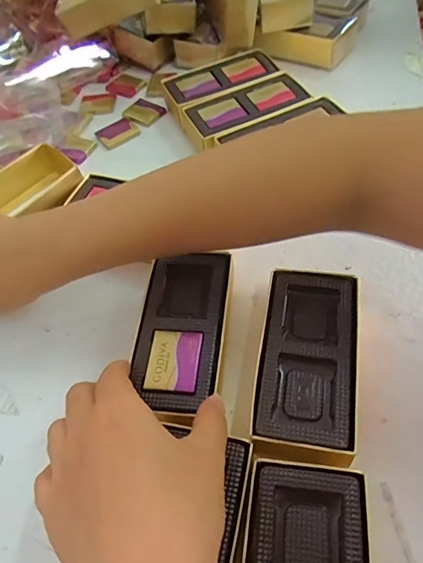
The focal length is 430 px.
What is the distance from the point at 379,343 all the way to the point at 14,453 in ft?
0.81

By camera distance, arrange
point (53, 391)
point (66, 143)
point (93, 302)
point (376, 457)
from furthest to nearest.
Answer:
point (66, 143) → point (93, 302) → point (53, 391) → point (376, 457)

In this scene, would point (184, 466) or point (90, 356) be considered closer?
point (184, 466)

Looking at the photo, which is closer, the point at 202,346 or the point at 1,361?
the point at 202,346

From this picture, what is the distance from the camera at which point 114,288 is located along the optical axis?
1.120 feet

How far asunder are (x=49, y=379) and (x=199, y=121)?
263 mm

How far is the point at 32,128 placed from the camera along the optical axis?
450mm

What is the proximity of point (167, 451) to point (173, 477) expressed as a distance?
0.01 meters

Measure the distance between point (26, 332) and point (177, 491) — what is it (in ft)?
0.68

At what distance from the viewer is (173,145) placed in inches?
16.89

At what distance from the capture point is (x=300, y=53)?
0.48 meters

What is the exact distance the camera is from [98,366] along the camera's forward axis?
0.986ft

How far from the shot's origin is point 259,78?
1.419 feet

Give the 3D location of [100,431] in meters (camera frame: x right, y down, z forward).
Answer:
(-0.048, 0.065, 0.186)

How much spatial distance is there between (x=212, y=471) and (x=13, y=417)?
0.559ft

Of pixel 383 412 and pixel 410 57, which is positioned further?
pixel 410 57

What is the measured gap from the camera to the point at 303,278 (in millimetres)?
288

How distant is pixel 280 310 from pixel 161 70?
14.87 inches

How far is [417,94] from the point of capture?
45.6 centimetres

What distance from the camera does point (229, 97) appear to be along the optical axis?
42.1 centimetres

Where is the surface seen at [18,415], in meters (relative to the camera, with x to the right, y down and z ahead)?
(-0.129, 0.090, 0.291)

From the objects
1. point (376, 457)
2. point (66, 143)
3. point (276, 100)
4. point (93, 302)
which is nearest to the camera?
point (376, 457)

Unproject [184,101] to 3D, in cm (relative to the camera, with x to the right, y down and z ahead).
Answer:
(-2.7, -18.0, 43.3)
